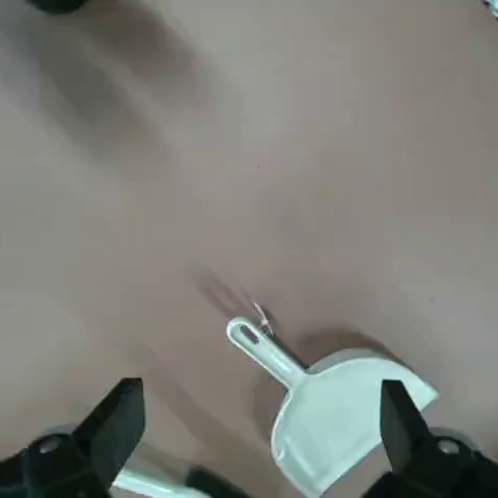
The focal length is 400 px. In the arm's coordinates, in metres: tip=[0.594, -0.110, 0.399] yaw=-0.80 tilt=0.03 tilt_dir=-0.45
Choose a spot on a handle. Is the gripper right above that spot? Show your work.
Handle: pixel (246, 336)
Spot straight below the gripper: (277, 257)
Offset right in the picture ~ -0.044 m
Offset up in the picture ~ -0.106 m
Picture right, in the arm's axes = (cos(yaw), sin(yaw)) = (cos(-0.80), sin(-0.80)) = (0.697, -0.717)
Picture up, in the arm's axes = (-sin(yaw), cos(yaw)) = (0.717, 0.697)
Move = offset right * picture right + offset up * picture up = -0.044 * (0.697, -0.717) + (-0.106) * (0.717, 0.697) = (-0.107, -0.042) m
Target = tip + move = (0.594, -0.110) + (-0.107, -0.042) = (0.487, -0.152) m
Distance to move = sqrt((-0.107)**2 + (-0.042)**2) = 0.115 m
Lined up (within 0.02 m)? 0.115 >= 0.02, so no
